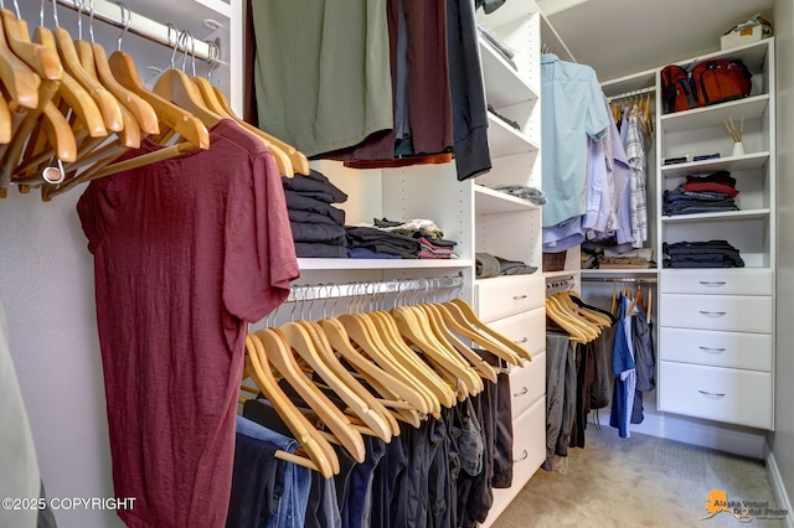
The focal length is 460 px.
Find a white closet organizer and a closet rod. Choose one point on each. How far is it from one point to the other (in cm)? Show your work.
White closet organizer: pixel (721, 299), depth ≈ 262.7 cm
Closet rod: pixel (370, 288), depth ≈ 140.8 cm
Offset in the image plane ≈ 192.3 cm
Depth offset = 262.7 - 140.8 = 121.9 cm
Total distance = √(offset in the image plane² + depth offset²) = √(192.3² + 121.9²) = 227.7 cm
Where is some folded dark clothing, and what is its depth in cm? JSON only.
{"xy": [702, 253], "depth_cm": 273.2}
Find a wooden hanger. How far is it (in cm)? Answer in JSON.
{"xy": [289, 413], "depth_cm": 106.0}
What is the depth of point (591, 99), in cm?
231.2
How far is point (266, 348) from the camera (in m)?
1.179
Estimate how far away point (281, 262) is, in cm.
84.0
